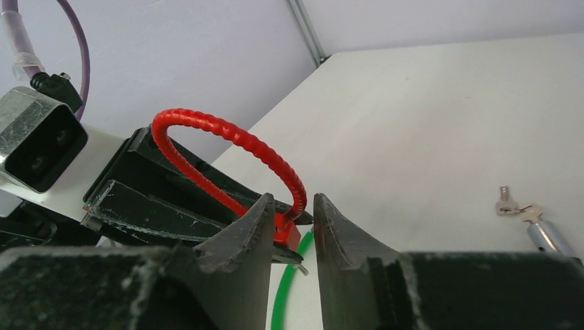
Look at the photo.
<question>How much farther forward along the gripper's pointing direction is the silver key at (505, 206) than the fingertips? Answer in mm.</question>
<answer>82</answer>
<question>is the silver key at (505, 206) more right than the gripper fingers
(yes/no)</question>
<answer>Yes</answer>
